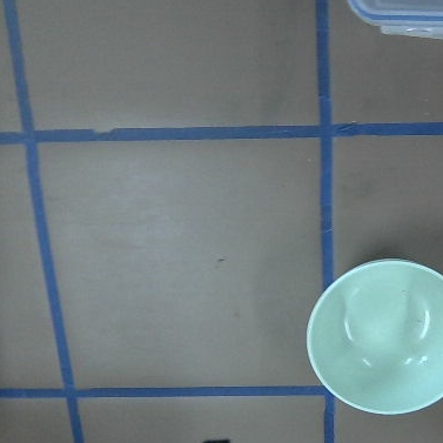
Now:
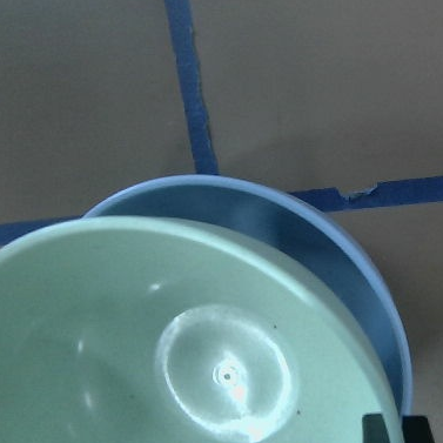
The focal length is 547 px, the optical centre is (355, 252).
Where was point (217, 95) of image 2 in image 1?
[31, 77]
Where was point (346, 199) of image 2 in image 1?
[96, 135]
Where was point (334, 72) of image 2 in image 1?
[90, 73]
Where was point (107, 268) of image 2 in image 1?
out of view
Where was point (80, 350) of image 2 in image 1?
out of view
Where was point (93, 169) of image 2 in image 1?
out of view
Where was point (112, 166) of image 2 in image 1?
out of view
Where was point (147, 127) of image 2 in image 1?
out of view
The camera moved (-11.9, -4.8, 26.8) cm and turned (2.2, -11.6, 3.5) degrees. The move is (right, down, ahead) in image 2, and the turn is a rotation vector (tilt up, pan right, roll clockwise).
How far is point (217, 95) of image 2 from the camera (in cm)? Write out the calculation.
In image 1: (31, 77)
Lens distortion: small
Without the rotation = (31, 77) rotated by (-2.2, 11.6, -3.5) degrees = (160, 129)
Shift in x = 160 - 217 = -57 px
Pixels from centre = 160 - 355 = -195 px
Depth = (focal length * move right - pixels from centre * move ahead) / shift = (547 * (-11.9) - (-195) * 26.8) / (-57) = (-6509.3 - (-5226)) / (-57) = -1283.3 / (-57) = 22.5 cm
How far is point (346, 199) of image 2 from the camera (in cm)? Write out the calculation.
In image 1: (96, 135)
Lens distortion: small
Without the rotation = (96, 135) rotated by (-2.2, 11.6, -3.5) degrees = (217, 176)
Shift in x = 217 - 346 = -129 px
Pixels from centre = 217 - 355 = -138 px
Depth = (focal length * move right - pixels from centre * move ahead) / shift = (547 * (-11.9) - (-138) * 26.8) / (-129) = (-6509.3 - (-3698.4)) / (-129) = -2810.9 / (-129) = 21.8 cm
